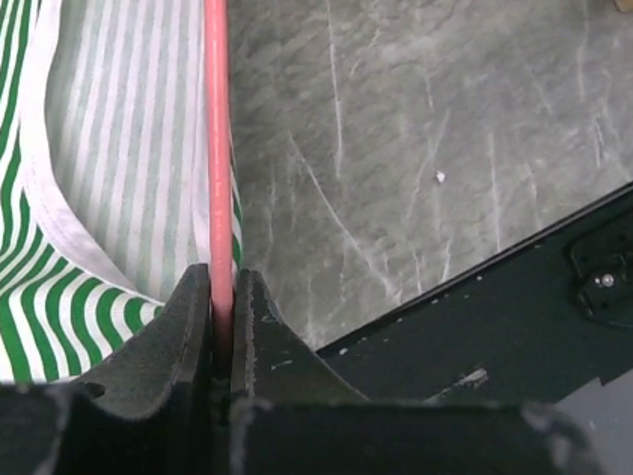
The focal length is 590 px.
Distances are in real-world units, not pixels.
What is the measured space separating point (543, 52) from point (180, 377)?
0.493 metres

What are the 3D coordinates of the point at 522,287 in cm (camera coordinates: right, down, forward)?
(15.7, 3.8, 47.5)

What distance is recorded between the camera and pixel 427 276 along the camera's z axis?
0.452 metres

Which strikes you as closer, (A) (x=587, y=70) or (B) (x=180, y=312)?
(B) (x=180, y=312)

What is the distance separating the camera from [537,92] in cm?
49.1

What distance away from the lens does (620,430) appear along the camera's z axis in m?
0.496

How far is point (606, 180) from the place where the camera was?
508mm

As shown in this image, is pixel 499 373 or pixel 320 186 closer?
pixel 320 186

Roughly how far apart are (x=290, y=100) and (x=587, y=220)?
261mm

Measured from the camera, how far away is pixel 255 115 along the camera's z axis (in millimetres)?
414

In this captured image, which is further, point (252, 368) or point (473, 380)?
point (473, 380)

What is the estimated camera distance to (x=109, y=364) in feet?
0.276

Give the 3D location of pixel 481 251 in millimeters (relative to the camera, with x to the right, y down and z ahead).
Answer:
(125, 10, 467)

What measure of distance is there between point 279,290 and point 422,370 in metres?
0.122

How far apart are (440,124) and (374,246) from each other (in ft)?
0.360

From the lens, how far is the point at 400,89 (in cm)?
45.2

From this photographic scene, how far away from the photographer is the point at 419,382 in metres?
0.442
